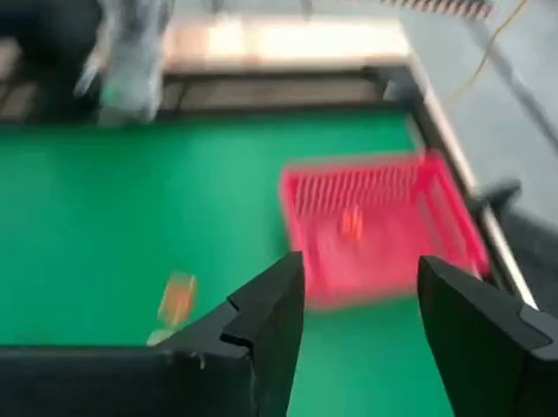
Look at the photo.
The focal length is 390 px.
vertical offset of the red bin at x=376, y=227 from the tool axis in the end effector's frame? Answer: 97 mm down
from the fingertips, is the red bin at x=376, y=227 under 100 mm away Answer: no
